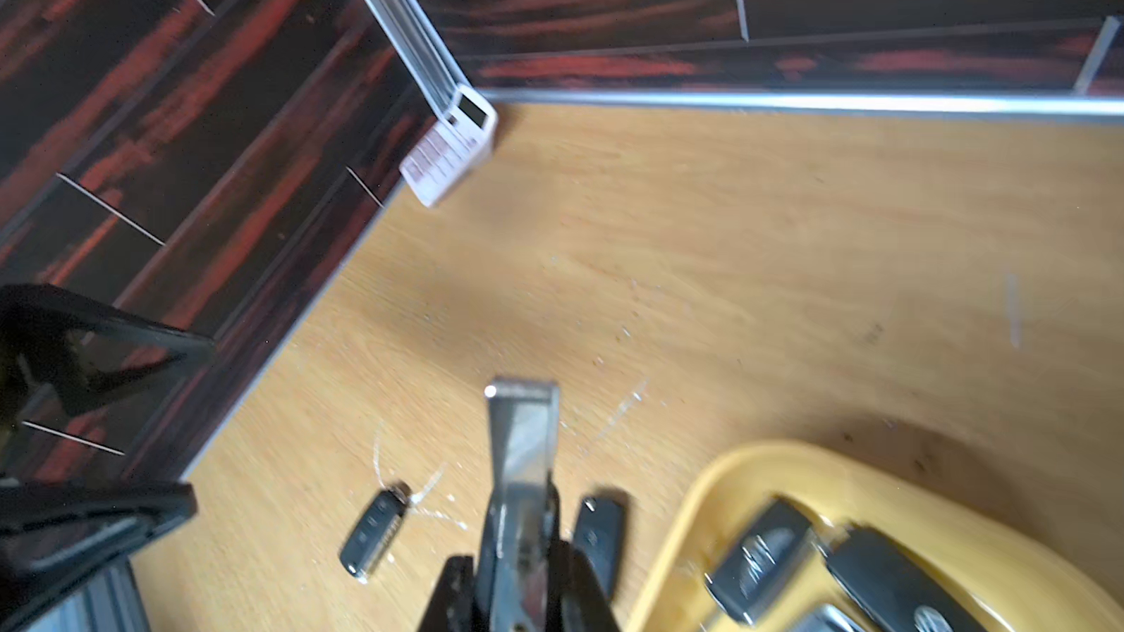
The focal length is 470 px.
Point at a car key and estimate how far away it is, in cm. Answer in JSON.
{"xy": [902, 599], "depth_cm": 23.1}
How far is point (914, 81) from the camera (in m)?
0.391
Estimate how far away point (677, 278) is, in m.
0.404
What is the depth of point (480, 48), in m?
0.665
